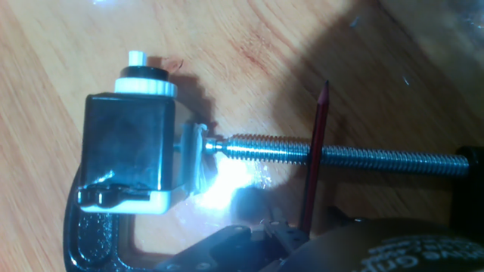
Prompt: Tell me how far into the scene the pencil sharpener sits, measured from the camera. Report lengths in meters.
Response: 0.162m

Prompt: How far should the jaws open to grab the pencil sharpener? Report lengths in meters.
Response: 0.072m

